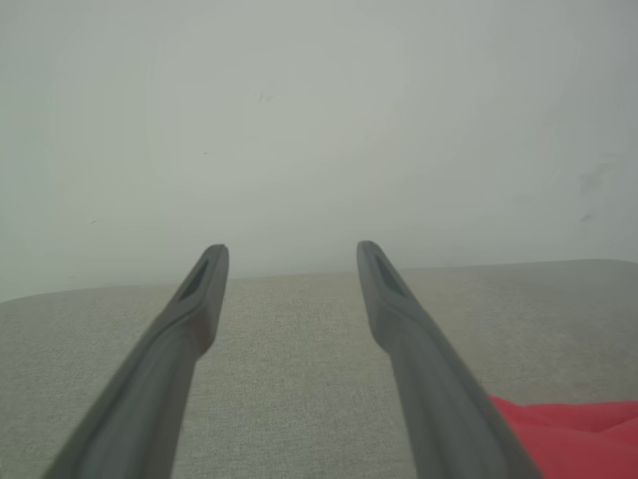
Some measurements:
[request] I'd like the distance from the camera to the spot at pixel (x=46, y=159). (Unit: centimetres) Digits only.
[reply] 51.6
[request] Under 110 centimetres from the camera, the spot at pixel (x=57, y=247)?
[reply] Yes
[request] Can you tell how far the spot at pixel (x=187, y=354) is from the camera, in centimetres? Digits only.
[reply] 7.5
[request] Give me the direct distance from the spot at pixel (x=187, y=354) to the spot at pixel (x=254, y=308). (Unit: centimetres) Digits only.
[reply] 33.2
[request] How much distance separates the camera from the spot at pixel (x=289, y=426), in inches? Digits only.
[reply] 10.0
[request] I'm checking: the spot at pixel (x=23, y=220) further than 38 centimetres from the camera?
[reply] Yes
